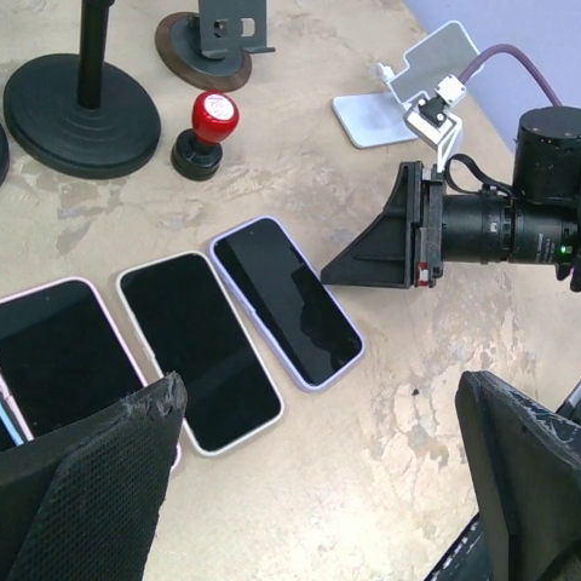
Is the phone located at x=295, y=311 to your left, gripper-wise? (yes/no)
yes
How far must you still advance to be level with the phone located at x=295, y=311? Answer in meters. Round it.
about 0.21 meters
